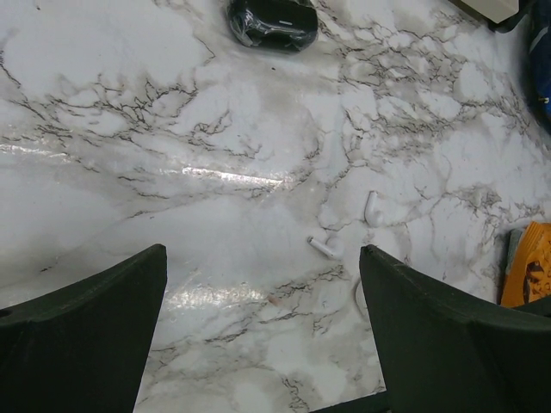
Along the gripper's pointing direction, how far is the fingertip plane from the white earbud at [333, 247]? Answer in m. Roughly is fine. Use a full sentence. The remaining forward travel before the fingers are even with the white earbud at [333, 247] is 0.07 meters.
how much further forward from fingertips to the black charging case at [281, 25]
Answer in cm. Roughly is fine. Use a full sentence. Measured along the approach axis, the fingertips are short of the black charging case at [281, 25] by 15 centimeters.
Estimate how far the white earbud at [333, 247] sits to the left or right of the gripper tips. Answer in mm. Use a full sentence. Laterally, the white earbud at [333, 247] lies away from the gripper tips by 51 millimeters to the right.
